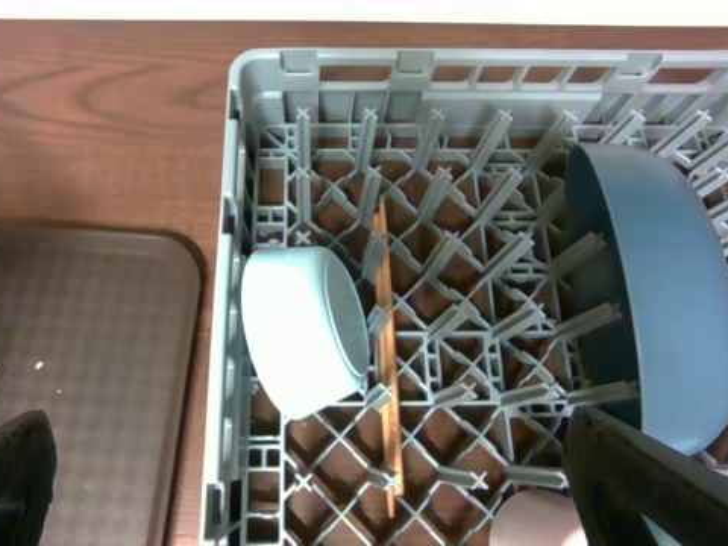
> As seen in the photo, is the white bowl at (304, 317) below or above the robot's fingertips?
above
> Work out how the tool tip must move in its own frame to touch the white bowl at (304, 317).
left 0.7 cm, down 7.7 cm, forward 18.4 cm
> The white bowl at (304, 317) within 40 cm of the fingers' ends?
yes
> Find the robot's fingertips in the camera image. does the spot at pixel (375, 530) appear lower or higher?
lower
